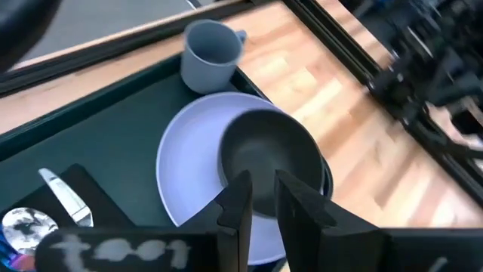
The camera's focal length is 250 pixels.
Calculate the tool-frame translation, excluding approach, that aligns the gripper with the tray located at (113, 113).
left: 20.4cm / down: 3.2cm
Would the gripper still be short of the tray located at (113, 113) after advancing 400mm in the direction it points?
no
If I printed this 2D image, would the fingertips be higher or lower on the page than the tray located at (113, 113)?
lower
